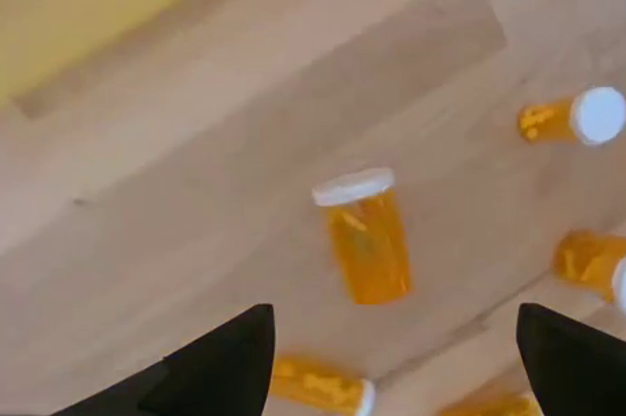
<question>What left-right shift would put the TCP in line with the fallen bottle at [365, 239]?</question>
<answer>left: 0.3 inches</answer>
<question>Distance from the jaw tips to the fallen bottle at [365, 239] along the approach axis?
Options: 8.5 inches | 4.8 inches</question>
<answer>4.8 inches</answer>
